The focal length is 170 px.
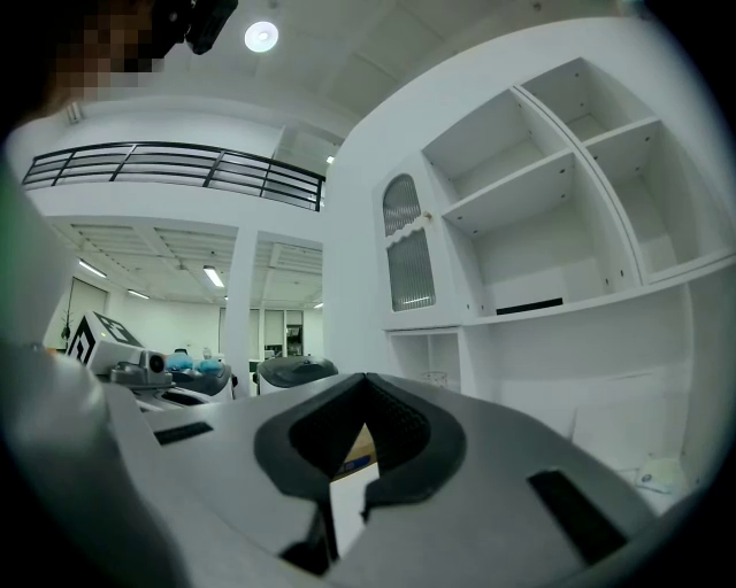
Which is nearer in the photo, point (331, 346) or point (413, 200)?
point (413, 200)

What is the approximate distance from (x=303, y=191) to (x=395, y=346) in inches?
101.15

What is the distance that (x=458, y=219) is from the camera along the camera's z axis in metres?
0.479

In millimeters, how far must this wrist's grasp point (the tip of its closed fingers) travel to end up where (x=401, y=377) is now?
570

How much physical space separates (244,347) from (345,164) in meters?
2.293

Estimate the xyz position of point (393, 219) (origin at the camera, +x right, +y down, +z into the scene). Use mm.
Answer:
(96, -267, 625)

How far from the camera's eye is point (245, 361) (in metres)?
1.368

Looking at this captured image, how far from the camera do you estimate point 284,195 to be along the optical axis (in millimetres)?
2102

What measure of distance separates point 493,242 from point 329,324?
1.554 meters

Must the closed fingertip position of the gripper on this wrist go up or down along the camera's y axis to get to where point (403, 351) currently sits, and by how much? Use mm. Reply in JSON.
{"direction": "down", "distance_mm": 176}

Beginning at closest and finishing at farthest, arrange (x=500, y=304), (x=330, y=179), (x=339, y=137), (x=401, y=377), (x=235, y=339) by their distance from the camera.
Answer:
(x=500, y=304), (x=401, y=377), (x=235, y=339), (x=330, y=179), (x=339, y=137)

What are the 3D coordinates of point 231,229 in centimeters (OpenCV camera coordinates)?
(-148.2, -67.0, 154.5)

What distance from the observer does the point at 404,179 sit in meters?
0.587

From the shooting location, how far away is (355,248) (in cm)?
140.6

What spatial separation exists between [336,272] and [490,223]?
1.390 meters

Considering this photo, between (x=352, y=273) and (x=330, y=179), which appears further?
(x=330, y=179)

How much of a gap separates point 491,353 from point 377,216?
0.681 meters

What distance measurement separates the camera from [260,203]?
66.74 inches

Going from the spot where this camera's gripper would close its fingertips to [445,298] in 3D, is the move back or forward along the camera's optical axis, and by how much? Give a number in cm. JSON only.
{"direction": "forward", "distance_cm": 32.5}

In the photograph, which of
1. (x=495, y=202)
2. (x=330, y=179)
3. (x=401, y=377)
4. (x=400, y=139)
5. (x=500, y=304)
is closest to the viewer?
(x=495, y=202)

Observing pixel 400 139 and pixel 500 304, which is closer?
pixel 500 304

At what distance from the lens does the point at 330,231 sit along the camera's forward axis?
1.944 metres

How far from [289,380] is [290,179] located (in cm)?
261.2

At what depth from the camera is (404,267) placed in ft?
1.874

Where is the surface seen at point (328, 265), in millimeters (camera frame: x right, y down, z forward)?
(-442, -275, 1880)

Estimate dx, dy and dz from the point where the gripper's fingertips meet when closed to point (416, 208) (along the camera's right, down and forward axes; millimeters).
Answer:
(167, -325, 425)

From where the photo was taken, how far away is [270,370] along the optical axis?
0.926m
